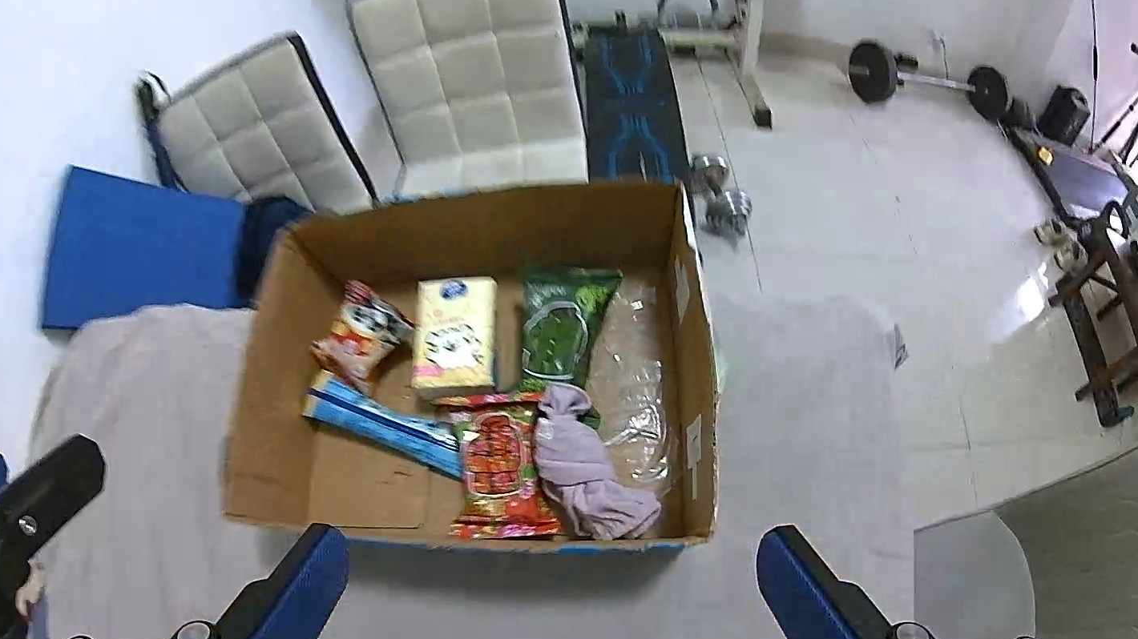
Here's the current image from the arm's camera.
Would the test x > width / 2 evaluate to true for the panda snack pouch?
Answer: no
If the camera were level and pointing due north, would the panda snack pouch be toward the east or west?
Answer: west
